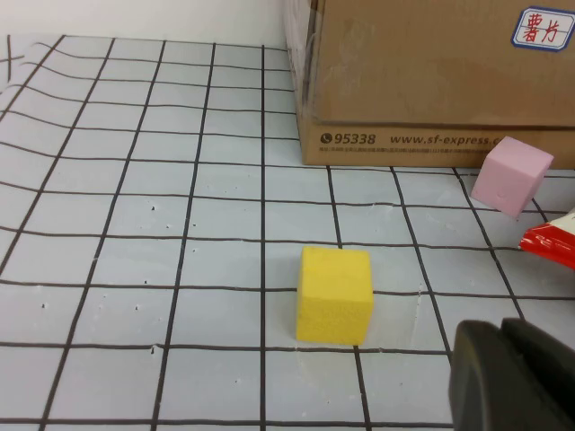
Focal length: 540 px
Can you see whether the spot at x=547, y=34 or the spot at x=161, y=406 is farther from the camera? the spot at x=547, y=34
distance from the spot at x=230, y=395 to the spot at x=547, y=34 (m)? 0.291 m
What's the distance from my viewpoint to the spot at x=271, y=215 (m)? 0.366 m
